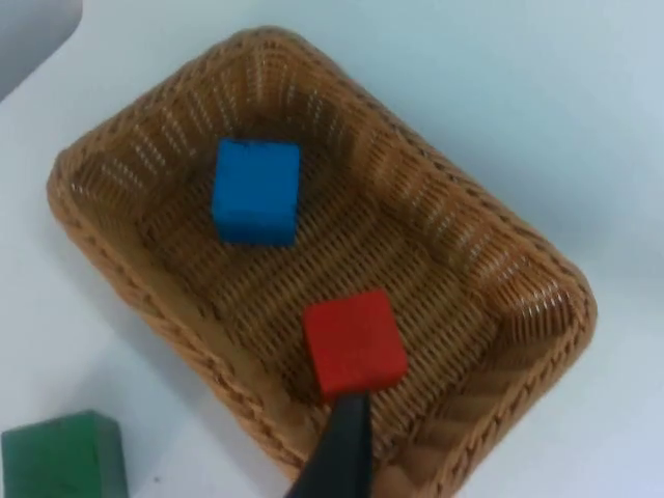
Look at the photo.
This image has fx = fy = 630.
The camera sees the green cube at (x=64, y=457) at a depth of 33 centimetres.
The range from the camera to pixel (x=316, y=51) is 42 centimetres.
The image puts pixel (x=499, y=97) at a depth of 49 centimetres.
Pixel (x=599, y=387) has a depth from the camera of 40 centimetres.
